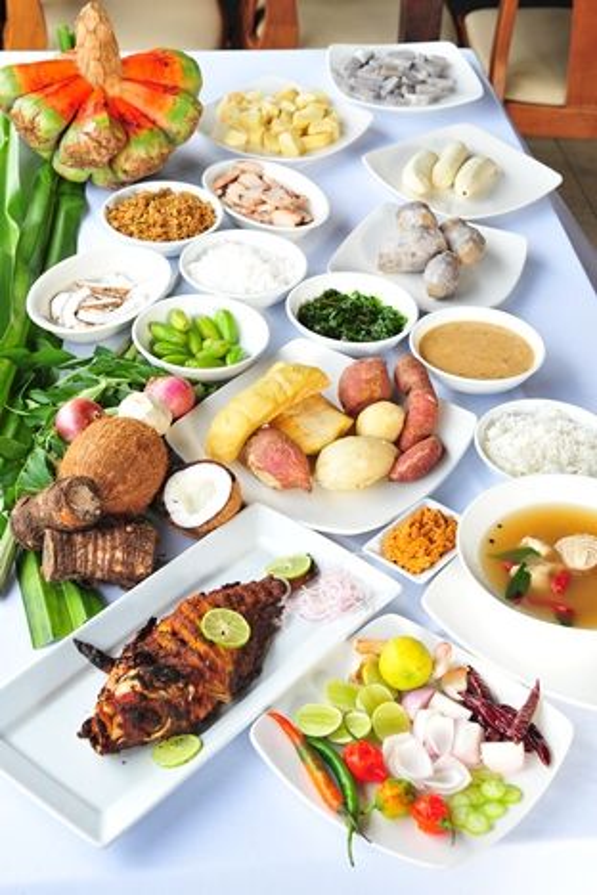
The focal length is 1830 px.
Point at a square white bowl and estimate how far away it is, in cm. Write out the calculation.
Pixel: (479, 142)
Opposite edges: (364, 159), (559, 184)
Span in the image = √((559 - 364)² + (184 - 159)²) = 197 px
Real span ≈ 21.7 cm
Depth = focal length × real span / span in the image = 1830 × 21.7 / 197 = 201.6 cm
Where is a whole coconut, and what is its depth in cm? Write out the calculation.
Pixel: (119, 463)
Opposite edges: (79, 435), (157, 490)
Span in the image = √((157 - 79)² + (490 - 435)²) = 95 px
Real span ≈ 8.0 cm
Depth = focal length × real span / span in the image = 1830 × 8.0 / 95 = 154.1 cm
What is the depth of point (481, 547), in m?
1.50
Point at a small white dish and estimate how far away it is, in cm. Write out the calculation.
Pixel: (404, 827)
Opposite edges: (255, 723), (550, 785)
Span in the image = √((550 - 255)² + (785 - 723)²) = 301 px
Real span ≈ 22.5 cm
Depth = focal length × real span / span in the image = 1830 × 22.5 / 301 = 136.8 cm
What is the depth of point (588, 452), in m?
1.60
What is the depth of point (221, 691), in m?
1.40
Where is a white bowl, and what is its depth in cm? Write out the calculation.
Pixel: (90, 270)
Opposite edges: (27, 310), (169, 264)
Span in the image = √((169 - 27)² + (310 - 264)²) = 149 px
Real span ≈ 14.9 cm
Depth = focal length × real span / span in the image = 1830 × 14.9 / 149 = 183.0 cm
